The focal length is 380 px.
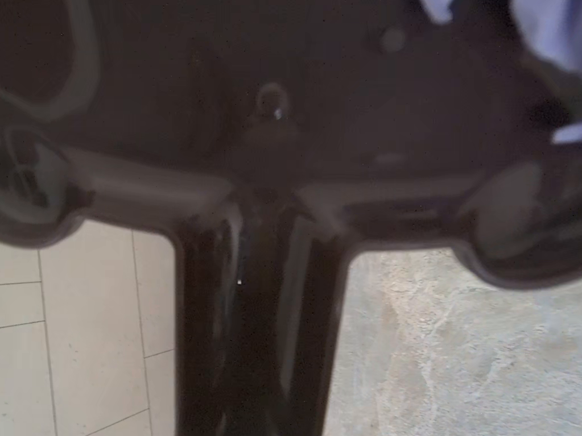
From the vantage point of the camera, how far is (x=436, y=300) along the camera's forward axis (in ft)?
1.142

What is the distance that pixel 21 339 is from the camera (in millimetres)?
319

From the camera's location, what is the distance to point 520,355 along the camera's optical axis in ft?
1.050

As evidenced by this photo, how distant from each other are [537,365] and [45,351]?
43.5 cm

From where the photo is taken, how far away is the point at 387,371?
359mm

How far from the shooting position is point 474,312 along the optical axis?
0.336m

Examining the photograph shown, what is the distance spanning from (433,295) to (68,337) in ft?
1.182

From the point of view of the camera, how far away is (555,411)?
30.7cm

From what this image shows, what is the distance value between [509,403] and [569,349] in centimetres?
5.8

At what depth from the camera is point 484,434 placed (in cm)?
32.4

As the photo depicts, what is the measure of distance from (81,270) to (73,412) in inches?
5.58

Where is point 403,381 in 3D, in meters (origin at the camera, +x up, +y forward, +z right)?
(-0.143, 0.353, 0.101)

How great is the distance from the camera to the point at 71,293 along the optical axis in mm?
373

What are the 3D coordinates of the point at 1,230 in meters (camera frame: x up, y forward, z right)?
(-0.002, 0.058, -0.049)

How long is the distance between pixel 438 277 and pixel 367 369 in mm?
104

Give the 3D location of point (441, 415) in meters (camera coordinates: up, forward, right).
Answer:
(-0.164, 0.338, 0.131)

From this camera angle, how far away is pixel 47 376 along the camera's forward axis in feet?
1.092
